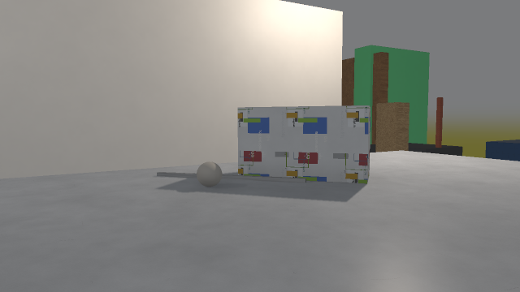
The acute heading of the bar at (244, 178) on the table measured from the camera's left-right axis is 16°.
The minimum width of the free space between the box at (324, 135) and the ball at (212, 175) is 75 millimetres.
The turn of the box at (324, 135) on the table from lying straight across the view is 19°.
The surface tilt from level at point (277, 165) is 90°.
